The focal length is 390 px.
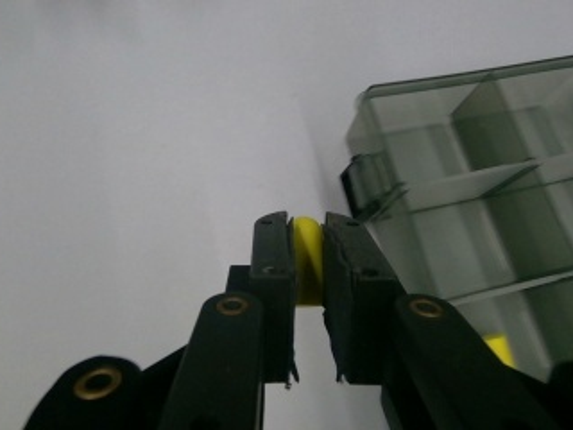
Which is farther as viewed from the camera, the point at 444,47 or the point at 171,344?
the point at 444,47

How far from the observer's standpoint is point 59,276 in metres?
0.176

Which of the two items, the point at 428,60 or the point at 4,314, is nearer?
the point at 4,314

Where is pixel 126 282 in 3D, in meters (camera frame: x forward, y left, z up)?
(0.178, 0.075, -0.031)

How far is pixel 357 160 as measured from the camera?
17.6cm

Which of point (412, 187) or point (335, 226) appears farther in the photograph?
point (412, 187)

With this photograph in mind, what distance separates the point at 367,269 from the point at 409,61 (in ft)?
0.662

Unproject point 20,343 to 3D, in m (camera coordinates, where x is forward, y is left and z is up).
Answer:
(0.165, 0.117, -0.057)

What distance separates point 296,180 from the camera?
0.670 ft

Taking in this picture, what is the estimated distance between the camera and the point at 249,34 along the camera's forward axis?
0.757ft

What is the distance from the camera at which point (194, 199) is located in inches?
7.66

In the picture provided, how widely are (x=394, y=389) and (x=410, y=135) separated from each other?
6.92 inches

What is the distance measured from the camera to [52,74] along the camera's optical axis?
208mm

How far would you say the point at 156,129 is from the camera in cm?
20.5

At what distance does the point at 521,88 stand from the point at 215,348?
221mm

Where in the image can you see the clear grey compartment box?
[514, 206]

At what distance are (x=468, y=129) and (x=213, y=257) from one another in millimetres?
147

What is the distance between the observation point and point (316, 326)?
182 millimetres
